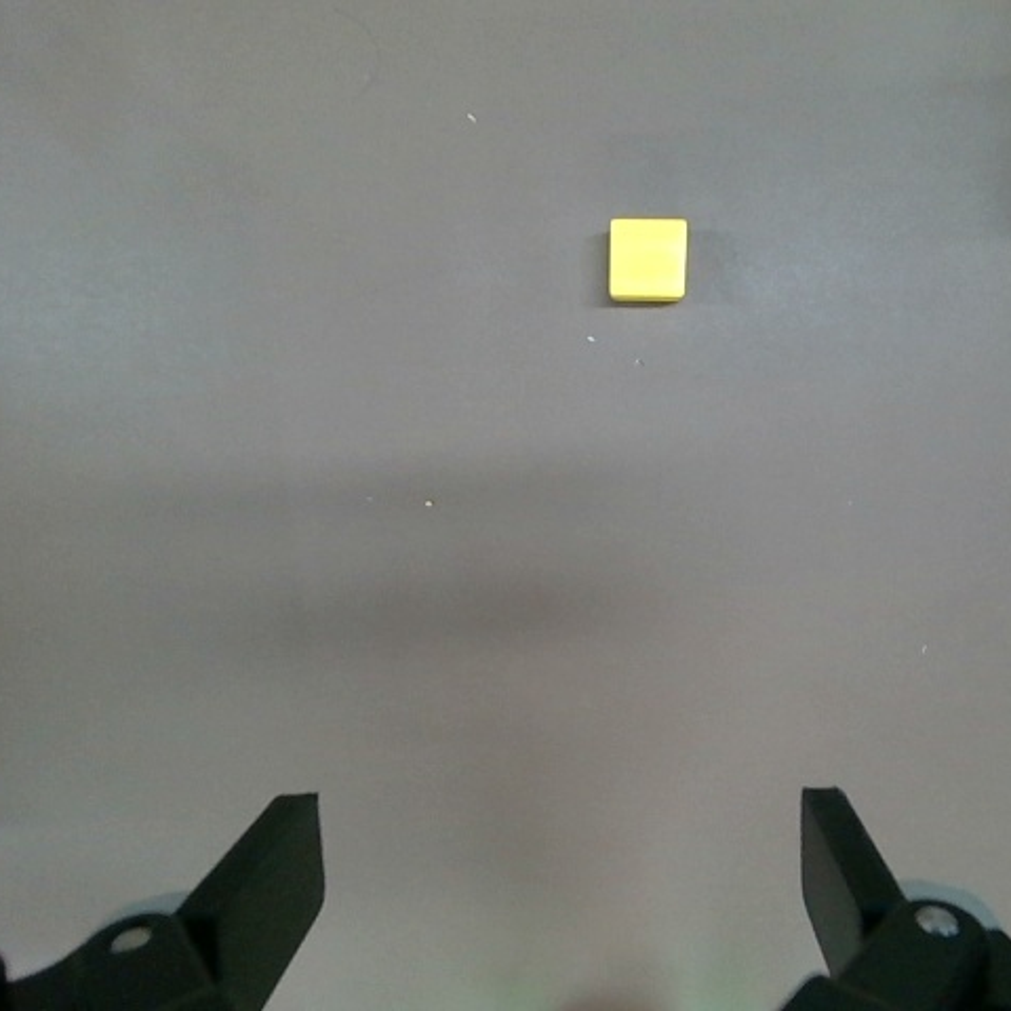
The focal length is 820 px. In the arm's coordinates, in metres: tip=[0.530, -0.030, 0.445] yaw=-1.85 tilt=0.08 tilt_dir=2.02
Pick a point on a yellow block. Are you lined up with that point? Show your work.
Yellow block: pixel (645, 243)
Where the gripper would land: (632, 486)
Offset right in the image ≈ 0.012 m
Offset up in the image ≈ 0.167 m
Image right, in the arm's axes = (cos(yaw), sin(yaw)) = (cos(-1.85), sin(-1.85)) = (-0.276, -0.961)
Image up, in the arm's axes = (-sin(yaw), cos(yaw)) = (0.961, -0.276)
Move = offset right * image right + offset up * image up = 0.012 * (-0.276, -0.961) + 0.167 * (0.961, -0.276) = (0.157, -0.058) m
Target = tip + move = (0.530, -0.030) + (0.157, -0.058) = (0.687, -0.088) m
Length of the move = sqrt(0.157^2 + (-0.058)^2) = 0.167 m
Lined up (within 0.02 m)? 0.167 >= 0.02, so no
